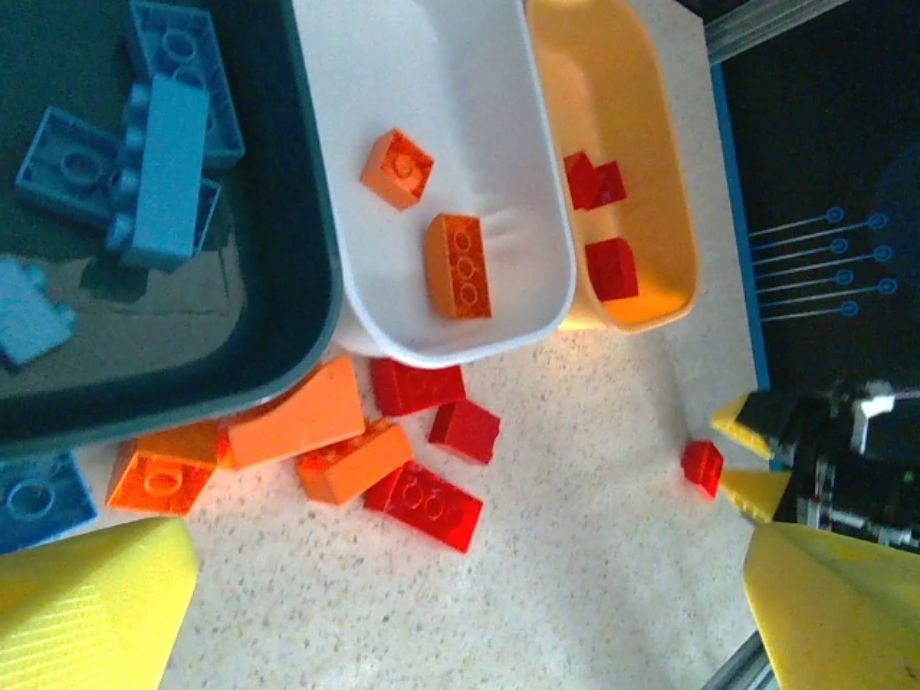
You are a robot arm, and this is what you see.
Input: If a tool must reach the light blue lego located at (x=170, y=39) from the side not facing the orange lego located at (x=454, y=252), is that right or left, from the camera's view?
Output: Left
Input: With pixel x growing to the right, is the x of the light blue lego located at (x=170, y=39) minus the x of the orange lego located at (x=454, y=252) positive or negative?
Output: Negative
